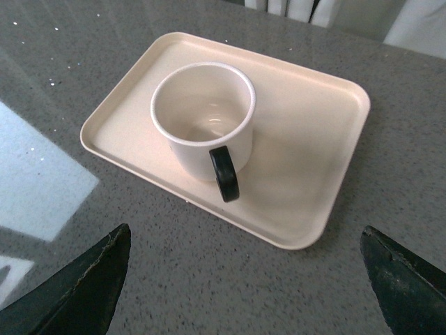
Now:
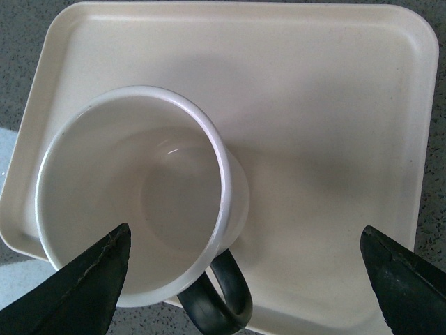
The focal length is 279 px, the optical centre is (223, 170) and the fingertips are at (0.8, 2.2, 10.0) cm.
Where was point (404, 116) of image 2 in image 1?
[347, 136]
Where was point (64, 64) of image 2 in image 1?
[157, 60]
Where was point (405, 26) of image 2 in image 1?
[357, 94]
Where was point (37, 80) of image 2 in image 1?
[139, 62]
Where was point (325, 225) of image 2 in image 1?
[290, 181]
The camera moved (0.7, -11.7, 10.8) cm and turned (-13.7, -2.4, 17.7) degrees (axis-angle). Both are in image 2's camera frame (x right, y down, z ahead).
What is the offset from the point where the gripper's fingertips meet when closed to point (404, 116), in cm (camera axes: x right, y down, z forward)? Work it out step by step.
Same point in image 1: (347, 136)
Lens distortion: small
Without the rotation = (347, 136) rotated by (13.7, 2.4, -17.7) degrees = (343, 22)
Parallax in y = 22 - 116 = -94 px
Pixels from centre = 22 - 170 = -148 px
Depth = (focal length * move down - pixels from centre * move ahead) / parallax = (279 * (-11.7) - (-148) * 10.8) / (-94) = (-3264.3 - (-1598.4)) / (-94) = -1665.9 / (-94) = 17.7 cm
Right of the camera: about 11.7 cm
Down from the camera: about -3.5 cm
Offset = (right, down, depth) - fingertips = (11.7, -3.5, 17.7) - (0.8, 2.2, 10.0) = (10.9, -5.7, 7.7) cm
If I closed now, would that point be between the fingertips? no
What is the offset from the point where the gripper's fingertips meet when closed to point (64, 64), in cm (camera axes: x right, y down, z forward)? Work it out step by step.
Same point in image 1: (157, 60)
Lens distortion: small
Without the rotation = (157, 60) rotated by (13.7, 2.4, -17.7) degrees = (117, 4)
Parallax in y = 4 - 64 = -60 px
Pixels from centre = 4 - 170 = -166 px
Depth = (focal length * move down - pixels from centre * move ahead) / parallax = (279 * (-11.7) - (-166) * 10.8) / (-60) = (-3264.3 - (-1792.8)) / (-60) = -1471.5 / (-60) = 24.5 cm
Right of the camera: about -14.1 cm
Down from the camera: about -9.5 cm
Offset = (right, down, depth) - fingertips = (-14.1, -9.5, 24.5) - (0.8, 2.2, 10.0) = (-14.9, -11.7, 14.5) cm
If I closed now, would that point be between the fingertips? no
